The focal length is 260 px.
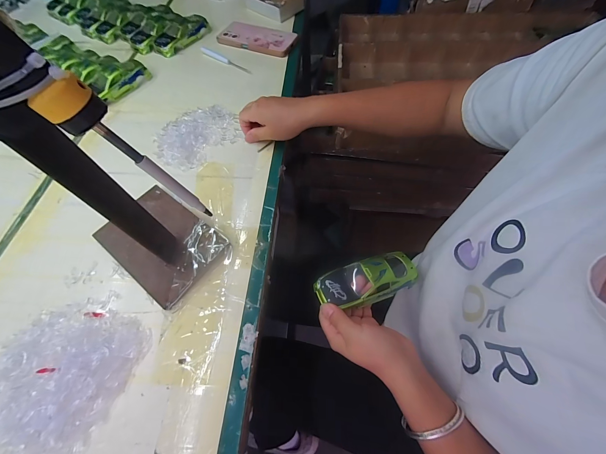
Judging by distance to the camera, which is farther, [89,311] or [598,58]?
[89,311]

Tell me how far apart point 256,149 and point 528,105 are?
328 millimetres

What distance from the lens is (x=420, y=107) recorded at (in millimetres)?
365

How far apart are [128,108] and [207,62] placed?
180mm

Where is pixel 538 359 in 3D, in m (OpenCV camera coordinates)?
(0.170, 0.095, 0.189)

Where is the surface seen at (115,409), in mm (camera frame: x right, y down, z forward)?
(-177, 172, 247)

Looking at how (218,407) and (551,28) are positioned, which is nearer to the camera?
(218,407)

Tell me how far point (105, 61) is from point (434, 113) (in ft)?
1.933

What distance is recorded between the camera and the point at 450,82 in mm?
356

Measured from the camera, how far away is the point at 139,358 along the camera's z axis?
267 mm

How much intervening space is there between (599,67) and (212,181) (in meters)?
0.399

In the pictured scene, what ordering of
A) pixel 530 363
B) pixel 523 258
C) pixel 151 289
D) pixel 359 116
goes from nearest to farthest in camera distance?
pixel 530 363 < pixel 523 258 < pixel 151 289 < pixel 359 116

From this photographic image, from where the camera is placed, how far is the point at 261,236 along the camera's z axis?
0.334 meters

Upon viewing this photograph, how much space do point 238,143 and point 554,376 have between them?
0.429 meters

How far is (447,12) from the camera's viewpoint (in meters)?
0.686

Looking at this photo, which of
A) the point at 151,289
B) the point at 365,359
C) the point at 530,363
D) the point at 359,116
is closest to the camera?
the point at 530,363

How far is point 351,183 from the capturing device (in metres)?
0.644

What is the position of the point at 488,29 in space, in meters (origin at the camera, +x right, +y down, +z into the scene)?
(0.503, -0.536, 0.713)

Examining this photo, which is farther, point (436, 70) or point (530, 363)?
point (436, 70)

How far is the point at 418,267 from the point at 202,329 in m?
0.293

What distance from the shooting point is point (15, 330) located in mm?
280

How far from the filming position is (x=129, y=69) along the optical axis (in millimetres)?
475

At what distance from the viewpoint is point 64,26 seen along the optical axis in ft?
1.969
